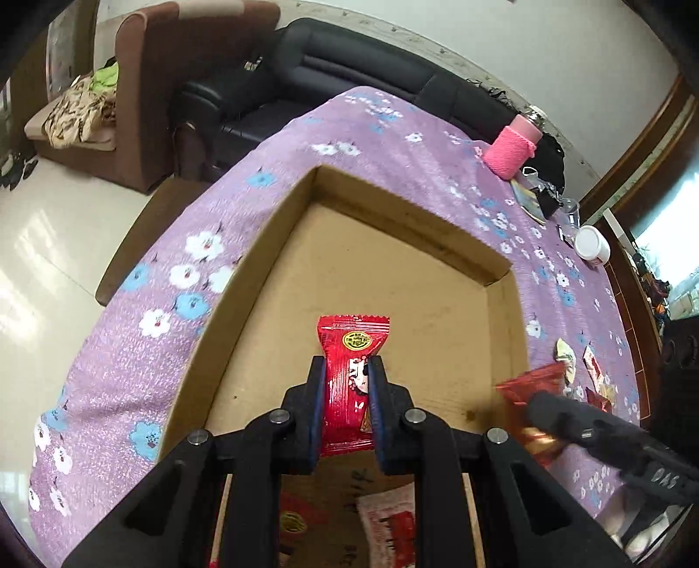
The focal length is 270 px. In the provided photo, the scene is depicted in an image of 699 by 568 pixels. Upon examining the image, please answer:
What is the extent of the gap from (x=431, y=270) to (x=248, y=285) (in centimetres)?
15.6

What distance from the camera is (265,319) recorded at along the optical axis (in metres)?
0.156

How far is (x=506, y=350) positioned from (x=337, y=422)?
166 mm

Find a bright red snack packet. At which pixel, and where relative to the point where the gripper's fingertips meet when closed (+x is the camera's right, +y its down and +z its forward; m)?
(351,375), offset (0.002, 0.002, -0.014)

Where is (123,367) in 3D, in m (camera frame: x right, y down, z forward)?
(-0.119, 0.039, 0.103)

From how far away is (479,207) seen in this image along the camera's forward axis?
0.342 metres

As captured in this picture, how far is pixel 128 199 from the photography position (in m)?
0.935

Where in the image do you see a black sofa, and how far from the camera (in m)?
(349, 74), 0.999 m

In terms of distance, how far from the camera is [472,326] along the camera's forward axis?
216mm

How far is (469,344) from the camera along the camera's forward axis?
0.669 ft

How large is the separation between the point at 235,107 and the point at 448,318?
1.126 meters

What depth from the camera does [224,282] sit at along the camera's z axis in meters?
0.150

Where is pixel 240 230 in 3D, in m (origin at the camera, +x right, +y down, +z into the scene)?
(-0.073, -0.044, 0.171)

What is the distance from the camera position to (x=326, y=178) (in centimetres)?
20.0

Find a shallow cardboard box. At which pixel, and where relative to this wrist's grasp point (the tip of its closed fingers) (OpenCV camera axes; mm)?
(279, 244), offset (-46, -69, 47)

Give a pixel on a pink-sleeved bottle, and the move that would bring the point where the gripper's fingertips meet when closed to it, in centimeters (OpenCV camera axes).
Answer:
[513,150], offset (33.7, -32.4, 28.0)

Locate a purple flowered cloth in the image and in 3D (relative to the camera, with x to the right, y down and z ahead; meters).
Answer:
(130, 349), at (-0.118, 0.030, 0.109)

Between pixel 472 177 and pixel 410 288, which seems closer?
pixel 410 288

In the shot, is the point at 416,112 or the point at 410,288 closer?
the point at 410,288

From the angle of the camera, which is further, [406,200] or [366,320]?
[406,200]

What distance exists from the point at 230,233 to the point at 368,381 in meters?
0.133

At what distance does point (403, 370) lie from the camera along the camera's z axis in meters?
0.170

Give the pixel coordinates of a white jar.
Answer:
[591, 244]
